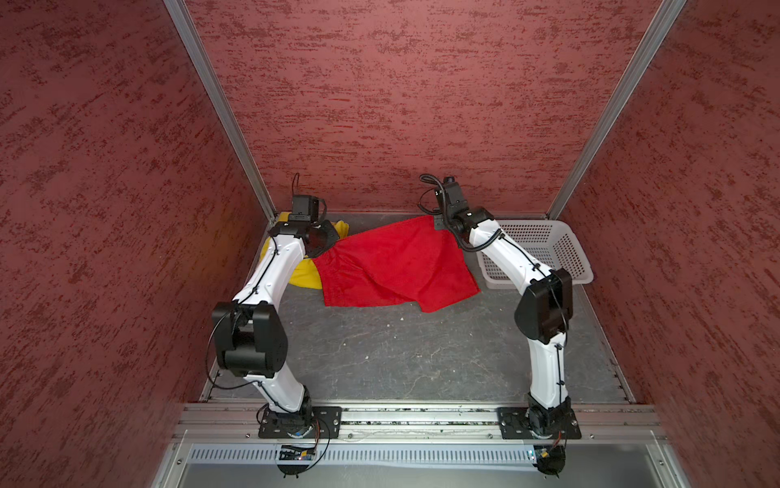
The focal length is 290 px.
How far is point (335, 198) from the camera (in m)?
1.21
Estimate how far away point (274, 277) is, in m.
0.52
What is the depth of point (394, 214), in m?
1.25
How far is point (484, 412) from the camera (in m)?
0.79
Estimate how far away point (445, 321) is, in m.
0.94
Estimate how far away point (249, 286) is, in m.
0.50
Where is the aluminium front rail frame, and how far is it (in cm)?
(618, 446), 77.1 cm
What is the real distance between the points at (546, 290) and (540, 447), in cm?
47.7
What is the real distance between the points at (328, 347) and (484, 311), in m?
0.50
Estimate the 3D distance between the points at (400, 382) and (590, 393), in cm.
52.8
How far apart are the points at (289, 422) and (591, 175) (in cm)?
120.0
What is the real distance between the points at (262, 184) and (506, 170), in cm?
94.0
